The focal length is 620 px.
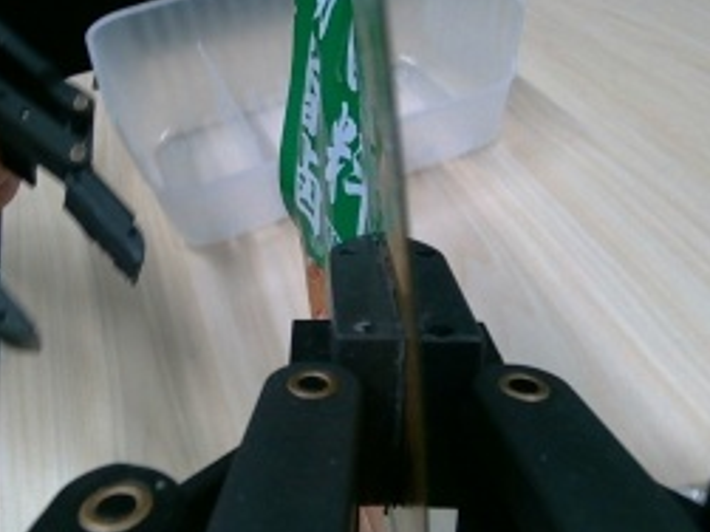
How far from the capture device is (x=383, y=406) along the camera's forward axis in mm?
80

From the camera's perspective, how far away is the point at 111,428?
282 millimetres

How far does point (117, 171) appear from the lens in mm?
414

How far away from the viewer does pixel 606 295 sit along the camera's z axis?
0.31 metres

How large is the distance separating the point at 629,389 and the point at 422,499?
0.23 meters

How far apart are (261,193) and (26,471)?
175 mm

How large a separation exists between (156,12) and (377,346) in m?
0.37

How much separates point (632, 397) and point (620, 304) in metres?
0.05

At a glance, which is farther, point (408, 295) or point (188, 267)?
point (188, 267)

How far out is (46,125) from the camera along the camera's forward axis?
8.32 inches

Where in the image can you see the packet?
[343,80]

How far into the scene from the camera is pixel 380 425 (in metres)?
0.08

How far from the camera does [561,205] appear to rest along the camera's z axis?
1.184 feet

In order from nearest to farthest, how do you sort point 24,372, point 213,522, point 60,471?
1. point 213,522
2. point 60,471
3. point 24,372

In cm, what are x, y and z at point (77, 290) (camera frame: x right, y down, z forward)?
(-15.8, 1.4, 34.3)

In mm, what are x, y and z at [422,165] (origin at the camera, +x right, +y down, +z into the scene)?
(42, -62, 382)

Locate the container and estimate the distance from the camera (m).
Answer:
[456,55], 0.423 m

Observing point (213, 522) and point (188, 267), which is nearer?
point (213, 522)

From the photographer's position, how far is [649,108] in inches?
16.42
